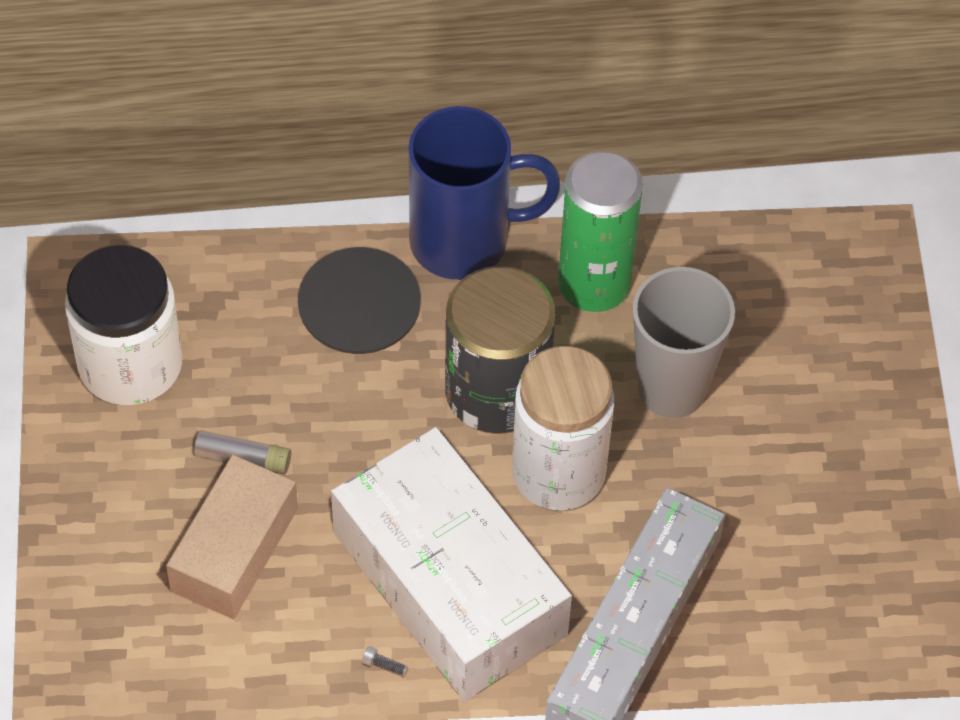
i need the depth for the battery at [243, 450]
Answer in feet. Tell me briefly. I'd estimate 6 ft.
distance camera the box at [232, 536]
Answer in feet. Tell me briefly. About 6 ft from the camera.
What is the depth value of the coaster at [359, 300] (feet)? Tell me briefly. I'd estimate 7 ft.
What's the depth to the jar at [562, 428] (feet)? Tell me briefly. Somewhere near 6 ft.
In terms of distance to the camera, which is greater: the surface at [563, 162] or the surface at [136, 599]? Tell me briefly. The surface at [563, 162] lies farther out.
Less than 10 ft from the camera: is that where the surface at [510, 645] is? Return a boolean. true
